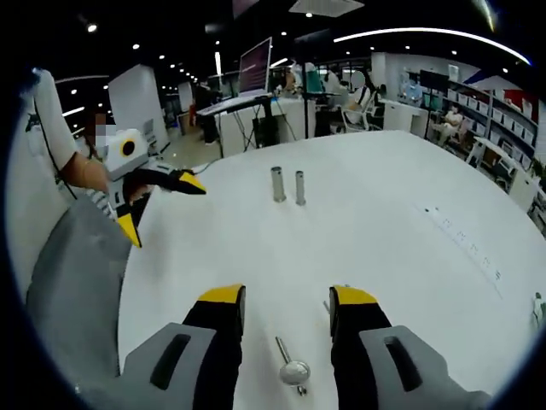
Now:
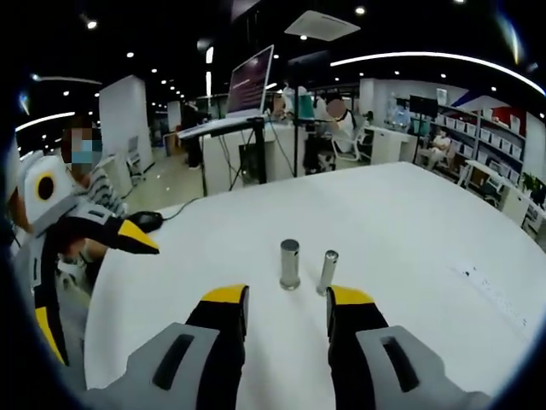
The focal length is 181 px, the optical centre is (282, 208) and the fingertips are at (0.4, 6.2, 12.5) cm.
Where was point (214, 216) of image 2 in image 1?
[233, 171]
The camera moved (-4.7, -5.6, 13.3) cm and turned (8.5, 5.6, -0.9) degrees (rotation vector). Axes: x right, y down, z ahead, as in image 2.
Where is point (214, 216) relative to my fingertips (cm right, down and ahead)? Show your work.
Same point in image 1: (233, 171)
Lens distortion: too large to triangulate
Depth by eye ≈ 34.6 cm
Right of the camera ≈ -13.7 cm
Down from the camera ≈ 1.7 cm
From the fingertips = (right, down, depth) − fingertips = (-13.7, 1.7, 34.6) − (0.4, 6.2, 12.5) = (-14.1, -4.5, 22.1) cm
Is that point where the fingertips would close? no
